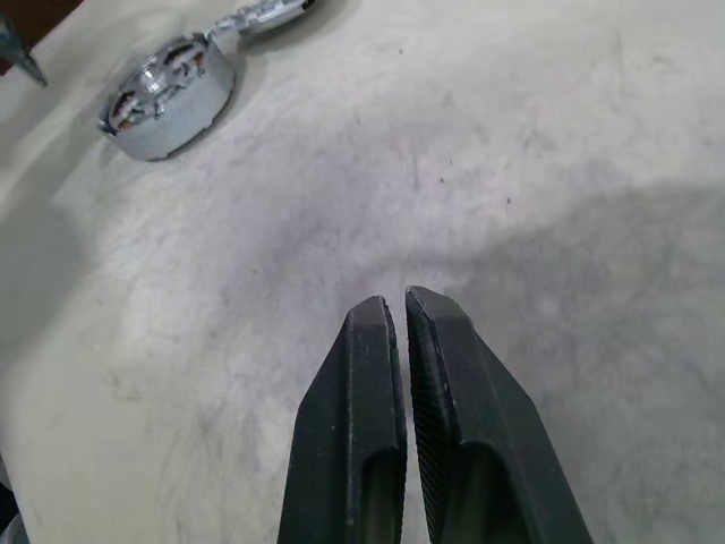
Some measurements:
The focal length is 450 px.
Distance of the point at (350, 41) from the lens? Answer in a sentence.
Looking through the camera, the point at (350, 41) is about 20.7 centimeters away.
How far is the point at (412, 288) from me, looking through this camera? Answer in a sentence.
The point at (412, 288) has a depth from the camera of 11.8 centimeters.
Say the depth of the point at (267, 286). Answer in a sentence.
Seen from the camera, the point at (267, 286) lies at a depth of 15.4 centimeters.
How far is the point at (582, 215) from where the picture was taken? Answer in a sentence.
From the lens, the point at (582, 215) is about 11.7 centimeters away.
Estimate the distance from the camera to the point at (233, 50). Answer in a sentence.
The point at (233, 50) has a depth from the camera of 25.8 centimeters.
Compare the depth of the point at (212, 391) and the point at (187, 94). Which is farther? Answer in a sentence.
Of the point at (212, 391) and the point at (187, 94), the camera is farther from the point at (187, 94).
